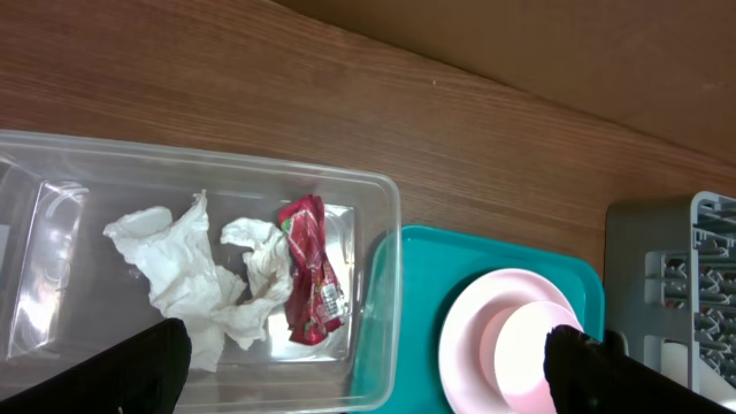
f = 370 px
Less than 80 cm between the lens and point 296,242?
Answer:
yes
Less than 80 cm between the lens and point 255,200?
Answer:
yes
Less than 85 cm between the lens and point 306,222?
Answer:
yes
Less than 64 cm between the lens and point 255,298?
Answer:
yes
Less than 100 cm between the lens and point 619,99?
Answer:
yes
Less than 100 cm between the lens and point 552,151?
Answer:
yes
